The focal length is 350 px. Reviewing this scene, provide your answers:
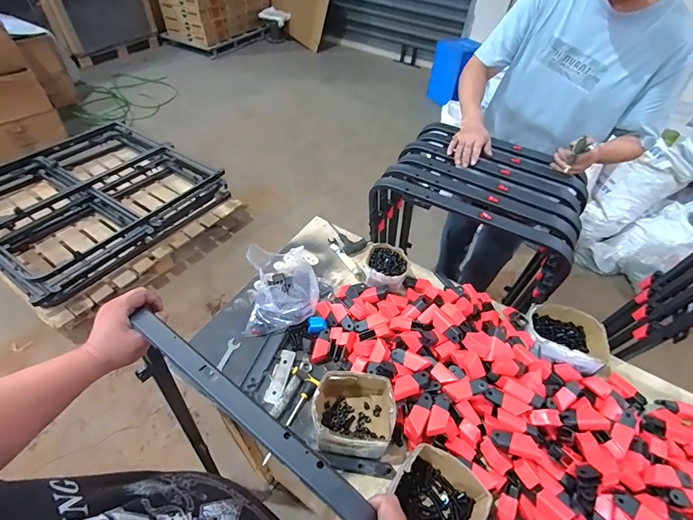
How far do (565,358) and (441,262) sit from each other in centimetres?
104.9

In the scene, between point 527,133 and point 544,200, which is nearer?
point 544,200

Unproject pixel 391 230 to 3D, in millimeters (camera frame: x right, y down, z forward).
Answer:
(164, -106, 1282)

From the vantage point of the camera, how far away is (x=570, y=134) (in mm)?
1074

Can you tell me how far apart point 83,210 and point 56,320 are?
2.231 feet

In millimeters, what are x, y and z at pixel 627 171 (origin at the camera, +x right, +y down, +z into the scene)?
(1813, -571, 2278)

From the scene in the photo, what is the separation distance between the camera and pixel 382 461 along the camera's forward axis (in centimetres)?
69.9

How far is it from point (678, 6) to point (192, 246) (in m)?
2.217

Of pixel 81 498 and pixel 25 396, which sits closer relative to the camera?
pixel 81 498

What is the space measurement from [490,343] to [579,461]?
0.260 metres

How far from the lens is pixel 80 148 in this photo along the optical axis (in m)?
2.291

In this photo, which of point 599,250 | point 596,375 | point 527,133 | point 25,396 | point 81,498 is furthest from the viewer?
point 599,250

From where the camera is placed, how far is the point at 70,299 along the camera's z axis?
158.4 cm

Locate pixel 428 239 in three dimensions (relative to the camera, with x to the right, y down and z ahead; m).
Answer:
(0.473, -0.116, 2.039)

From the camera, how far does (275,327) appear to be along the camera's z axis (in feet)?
2.794

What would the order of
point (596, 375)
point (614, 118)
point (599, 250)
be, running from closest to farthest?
1. point (596, 375)
2. point (614, 118)
3. point (599, 250)

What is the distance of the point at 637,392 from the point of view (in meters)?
0.855

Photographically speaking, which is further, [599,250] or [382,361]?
[599,250]

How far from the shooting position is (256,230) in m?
2.291

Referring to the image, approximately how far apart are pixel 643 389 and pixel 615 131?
71.8cm

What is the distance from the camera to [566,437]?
0.712 metres

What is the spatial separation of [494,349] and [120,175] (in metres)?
2.279

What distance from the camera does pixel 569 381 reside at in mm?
818
